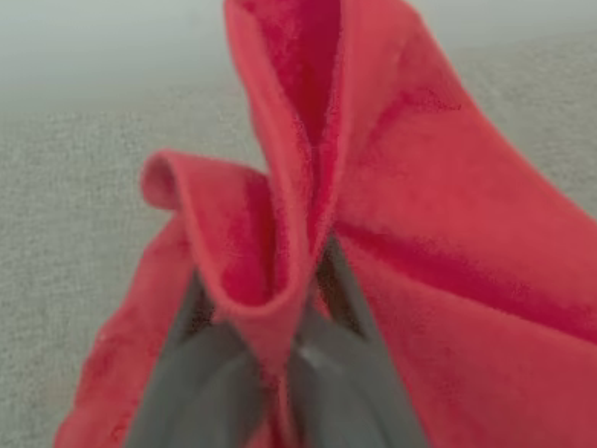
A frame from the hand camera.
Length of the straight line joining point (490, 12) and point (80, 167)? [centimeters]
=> Approximately 36.5cm.
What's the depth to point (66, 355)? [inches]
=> Depth: 6.8in.
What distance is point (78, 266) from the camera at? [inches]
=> Roughly 7.6in.
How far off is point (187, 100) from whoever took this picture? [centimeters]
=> Around 25.3cm.
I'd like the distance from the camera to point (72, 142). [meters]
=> Close to 0.229m.
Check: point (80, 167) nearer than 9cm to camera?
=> No
